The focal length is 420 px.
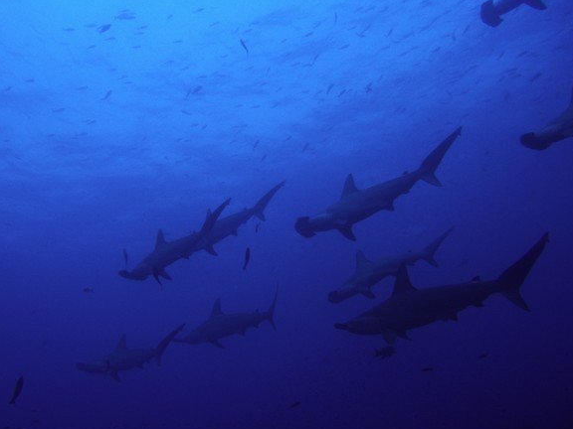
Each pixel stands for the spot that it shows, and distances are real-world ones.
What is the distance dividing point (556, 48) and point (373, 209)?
23.7 m

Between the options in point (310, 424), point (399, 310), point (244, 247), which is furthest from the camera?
point (244, 247)

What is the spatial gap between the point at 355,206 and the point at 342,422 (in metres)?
22.3

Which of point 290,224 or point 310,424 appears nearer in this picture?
point 310,424

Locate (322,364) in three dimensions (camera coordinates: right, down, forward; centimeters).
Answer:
(387, 1637, 4611)

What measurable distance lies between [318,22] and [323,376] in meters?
31.0

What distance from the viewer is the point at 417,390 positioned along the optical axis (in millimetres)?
33726

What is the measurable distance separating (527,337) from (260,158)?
58.6 meters

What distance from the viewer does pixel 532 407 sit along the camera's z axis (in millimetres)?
26299

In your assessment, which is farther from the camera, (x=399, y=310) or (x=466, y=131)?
(x=466, y=131)

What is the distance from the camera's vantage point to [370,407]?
98.5ft

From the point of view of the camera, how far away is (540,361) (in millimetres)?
43246

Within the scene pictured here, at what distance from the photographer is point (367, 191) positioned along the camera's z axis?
7443mm

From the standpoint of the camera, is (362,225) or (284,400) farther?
(362,225)

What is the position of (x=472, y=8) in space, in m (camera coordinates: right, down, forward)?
(8.30, -9.28, 19.76)

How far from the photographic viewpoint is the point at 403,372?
113ft

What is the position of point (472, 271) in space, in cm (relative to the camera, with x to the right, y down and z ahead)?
(3420, 1065, 8068)

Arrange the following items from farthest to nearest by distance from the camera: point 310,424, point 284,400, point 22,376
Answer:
point 284,400 > point 310,424 > point 22,376

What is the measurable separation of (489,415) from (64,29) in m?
29.0

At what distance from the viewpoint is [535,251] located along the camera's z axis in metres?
5.27

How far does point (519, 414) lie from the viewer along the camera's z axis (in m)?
24.5

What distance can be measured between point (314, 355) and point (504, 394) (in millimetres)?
37959

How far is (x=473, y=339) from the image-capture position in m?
68.0
